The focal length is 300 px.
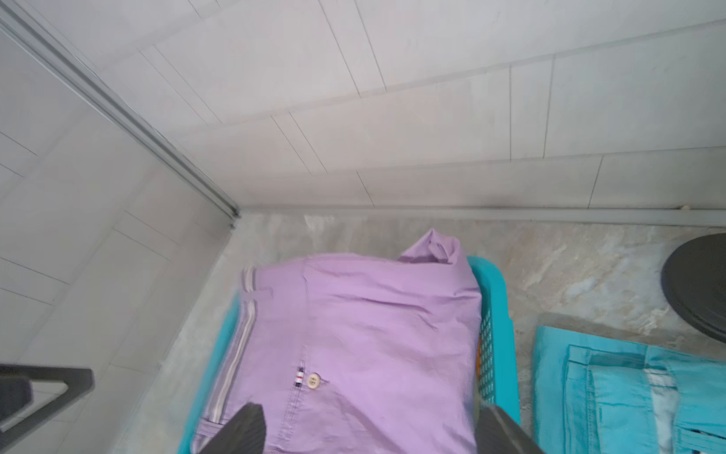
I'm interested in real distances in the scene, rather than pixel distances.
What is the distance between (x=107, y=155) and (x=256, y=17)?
1.456 ft

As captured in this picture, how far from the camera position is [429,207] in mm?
493

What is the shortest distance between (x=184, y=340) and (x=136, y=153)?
35.9 centimetres

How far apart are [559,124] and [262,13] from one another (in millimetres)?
336

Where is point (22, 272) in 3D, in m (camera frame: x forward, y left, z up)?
(0.493, 0.548, -0.069)

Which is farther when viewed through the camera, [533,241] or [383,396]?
[533,241]

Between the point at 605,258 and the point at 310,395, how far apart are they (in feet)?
1.236

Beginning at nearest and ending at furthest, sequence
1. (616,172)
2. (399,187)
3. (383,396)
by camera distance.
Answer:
(383,396) → (616,172) → (399,187)

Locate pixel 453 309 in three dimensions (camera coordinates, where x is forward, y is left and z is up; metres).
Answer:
(0.293, -0.092, -0.078)

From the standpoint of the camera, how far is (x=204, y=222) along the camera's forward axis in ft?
2.371

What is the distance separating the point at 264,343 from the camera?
38.2 centimetres

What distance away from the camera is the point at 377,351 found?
30.9cm

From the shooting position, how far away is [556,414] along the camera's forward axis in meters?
0.271

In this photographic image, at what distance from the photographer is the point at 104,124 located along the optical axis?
1.873 feet

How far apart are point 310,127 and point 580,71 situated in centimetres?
32.7

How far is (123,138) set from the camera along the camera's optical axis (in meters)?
0.594

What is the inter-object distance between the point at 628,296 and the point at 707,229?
117 mm

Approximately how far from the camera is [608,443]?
24.0 cm

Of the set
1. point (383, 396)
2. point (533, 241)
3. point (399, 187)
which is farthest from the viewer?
point (399, 187)

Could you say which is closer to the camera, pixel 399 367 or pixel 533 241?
pixel 399 367

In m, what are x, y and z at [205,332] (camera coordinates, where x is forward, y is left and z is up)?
(0.570, 0.302, -0.190)

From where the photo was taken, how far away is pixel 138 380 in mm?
609
